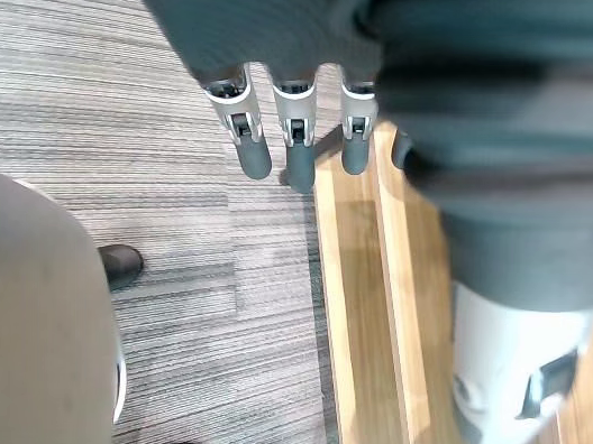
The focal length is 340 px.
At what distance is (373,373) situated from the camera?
0.531m

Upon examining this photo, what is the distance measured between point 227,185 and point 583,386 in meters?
0.517

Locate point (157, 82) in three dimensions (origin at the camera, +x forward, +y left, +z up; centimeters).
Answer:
(56.4, 22.0, 22.3)

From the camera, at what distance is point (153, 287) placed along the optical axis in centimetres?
52.6

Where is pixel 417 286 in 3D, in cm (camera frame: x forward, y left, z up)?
(37.5, -13.7, -7.3)

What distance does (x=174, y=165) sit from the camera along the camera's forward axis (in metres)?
0.559

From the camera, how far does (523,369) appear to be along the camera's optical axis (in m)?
0.067

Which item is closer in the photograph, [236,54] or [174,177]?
[236,54]

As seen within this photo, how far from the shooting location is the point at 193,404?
0.530 metres

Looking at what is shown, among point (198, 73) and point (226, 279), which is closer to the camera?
point (198, 73)

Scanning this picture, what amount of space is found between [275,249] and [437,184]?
556 mm

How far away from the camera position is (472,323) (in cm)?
7.2

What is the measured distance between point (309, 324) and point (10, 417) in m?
0.514

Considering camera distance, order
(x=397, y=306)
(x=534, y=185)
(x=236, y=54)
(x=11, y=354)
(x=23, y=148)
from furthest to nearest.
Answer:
(x=23, y=148), (x=397, y=306), (x=11, y=354), (x=236, y=54), (x=534, y=185)

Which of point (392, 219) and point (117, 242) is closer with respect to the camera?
point (392, 219)

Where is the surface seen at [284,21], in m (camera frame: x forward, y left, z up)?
(0.070, 0.002, 0.040)

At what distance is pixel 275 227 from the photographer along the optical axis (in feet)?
2.016

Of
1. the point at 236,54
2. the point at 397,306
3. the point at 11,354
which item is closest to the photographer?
the point at 236,54

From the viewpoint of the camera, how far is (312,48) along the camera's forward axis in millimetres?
78

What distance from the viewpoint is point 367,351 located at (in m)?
0.533

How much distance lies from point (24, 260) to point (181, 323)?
39.8cm

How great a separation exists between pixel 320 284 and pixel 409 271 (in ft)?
0.914

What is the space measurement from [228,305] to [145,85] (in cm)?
37.4
